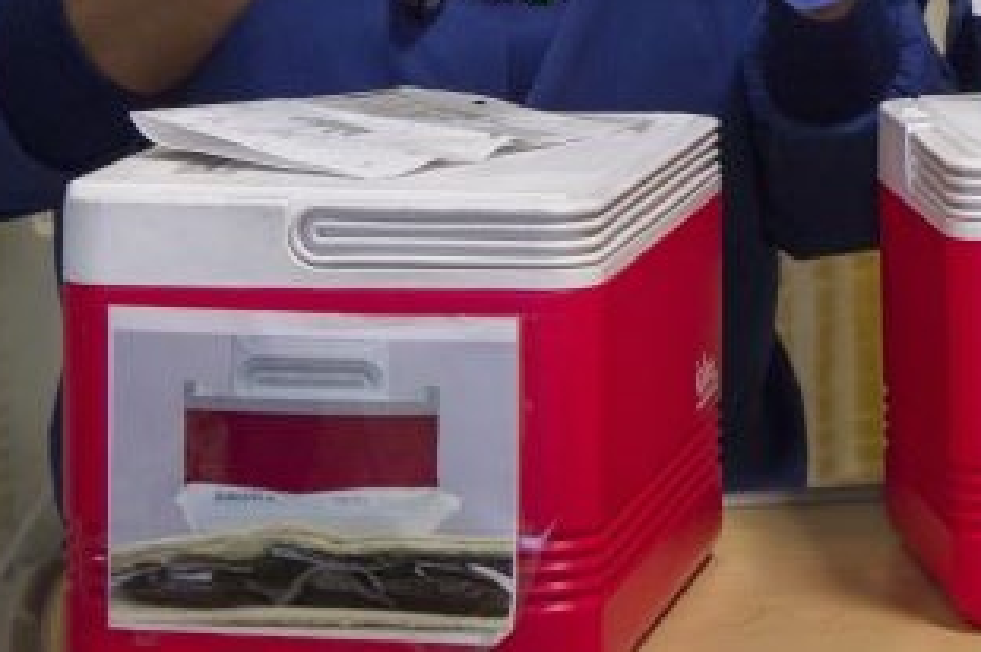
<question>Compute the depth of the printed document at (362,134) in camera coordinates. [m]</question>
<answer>1.59 m</answer>
